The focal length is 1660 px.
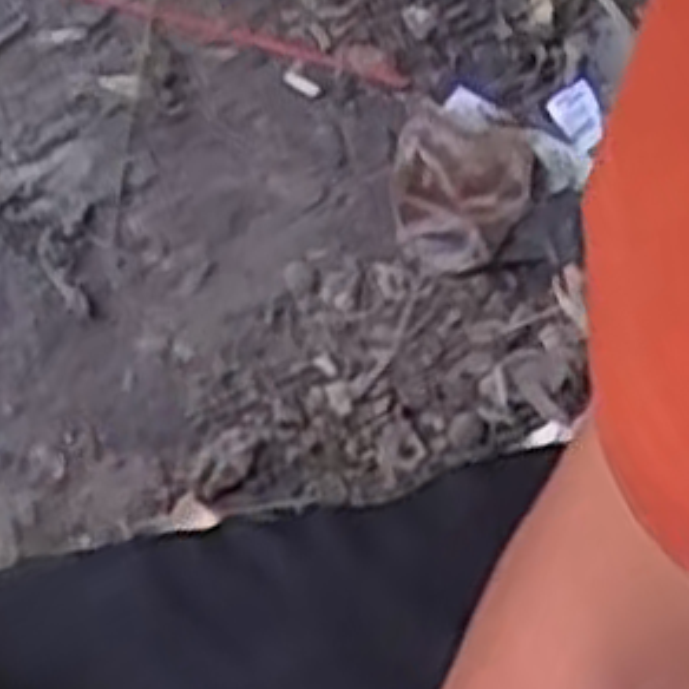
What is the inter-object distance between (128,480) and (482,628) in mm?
522

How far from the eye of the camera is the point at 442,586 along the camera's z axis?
457mm

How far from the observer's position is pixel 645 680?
330mm

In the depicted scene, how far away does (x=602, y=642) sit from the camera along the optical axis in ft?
1.079

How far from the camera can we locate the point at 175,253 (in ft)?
3.039

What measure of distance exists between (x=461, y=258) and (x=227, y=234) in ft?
0.434

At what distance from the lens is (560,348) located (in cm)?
91.1

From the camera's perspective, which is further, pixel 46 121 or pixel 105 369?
pixel 46 121

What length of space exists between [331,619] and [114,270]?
1.578 feet

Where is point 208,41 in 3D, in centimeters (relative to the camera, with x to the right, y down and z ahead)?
(-8.4, -18.7, 101.9)

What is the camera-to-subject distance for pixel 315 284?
0.919 metres

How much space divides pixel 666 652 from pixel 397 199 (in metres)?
0.641

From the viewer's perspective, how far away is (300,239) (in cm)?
94.2

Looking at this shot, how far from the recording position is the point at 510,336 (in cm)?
91.5

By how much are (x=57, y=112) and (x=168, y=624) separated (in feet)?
1.778

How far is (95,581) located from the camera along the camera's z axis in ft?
1.776

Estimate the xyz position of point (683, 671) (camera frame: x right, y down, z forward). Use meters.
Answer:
(0.066, 0.064, 0.330)

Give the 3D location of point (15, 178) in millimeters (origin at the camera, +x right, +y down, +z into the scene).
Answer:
(-189, -96, 951)

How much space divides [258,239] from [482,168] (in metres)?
0.138
